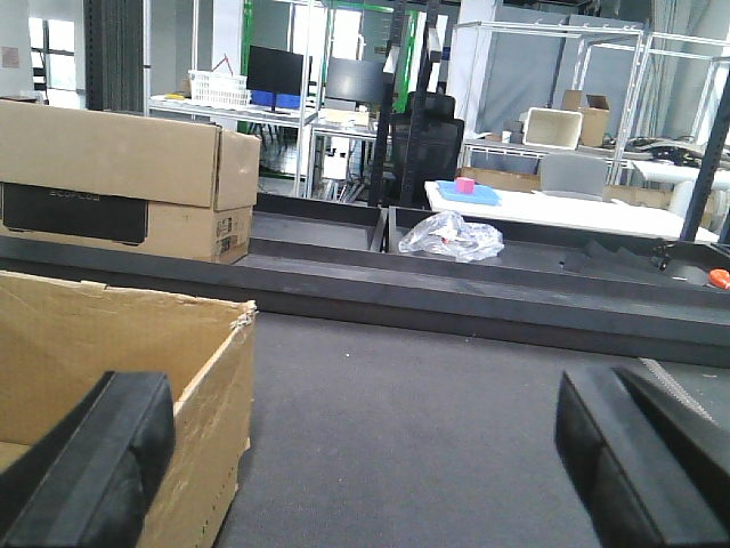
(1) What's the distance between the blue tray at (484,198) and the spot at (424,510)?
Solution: 1859 millimeters
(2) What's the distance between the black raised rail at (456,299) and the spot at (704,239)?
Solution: 1610 millimeters
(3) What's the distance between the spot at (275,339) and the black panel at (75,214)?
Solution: 393 millimeters
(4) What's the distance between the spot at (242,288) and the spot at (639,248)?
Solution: 1488 millimeters
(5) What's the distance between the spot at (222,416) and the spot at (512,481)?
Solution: 338 millimeters
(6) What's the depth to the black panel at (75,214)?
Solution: 921 millimeters
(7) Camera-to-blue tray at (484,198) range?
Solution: 2292 millimeters
